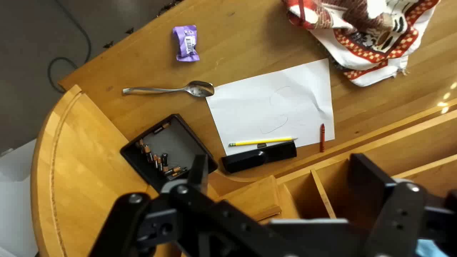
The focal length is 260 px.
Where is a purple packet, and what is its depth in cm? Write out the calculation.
Location: (184, 32)
Endpoints: (184, 26), (187, 61)
Span in the image = √((187 − 184)² + (61 − 26)²) = 35 px
Physical span ≈ 6.8 cm
Distance from the camera = focal length × physical span / span in the image = 260 × 6.8 / 35 = 50.5 cm
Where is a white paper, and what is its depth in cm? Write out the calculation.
Location: (272, 105)
Endpoints: (216, 127), (331, 98)
Span in the image = √((331 − 216)² + (127 − 98)²) = 119 px
Physical span ≈ 27.9 cm
Distance from the camera = focal length × physical span / span in the image = 260 × 27.9 / 119 = 61.0 cm
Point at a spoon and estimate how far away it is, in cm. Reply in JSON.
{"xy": [200, 88], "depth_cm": 57.6}
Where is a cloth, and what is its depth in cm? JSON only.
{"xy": [368, 30], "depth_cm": 50.4}
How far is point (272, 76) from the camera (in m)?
0.577
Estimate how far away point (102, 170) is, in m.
0.557
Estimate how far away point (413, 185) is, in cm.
11.7
